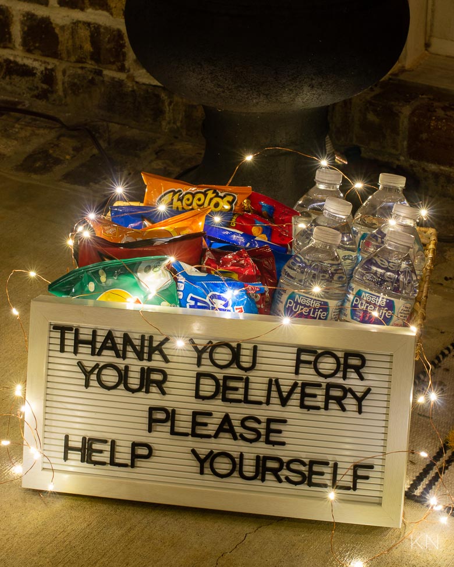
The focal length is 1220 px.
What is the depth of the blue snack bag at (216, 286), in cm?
125.5
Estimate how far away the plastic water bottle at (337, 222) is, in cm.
133.5
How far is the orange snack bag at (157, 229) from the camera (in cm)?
133.4
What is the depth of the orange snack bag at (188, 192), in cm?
139.1
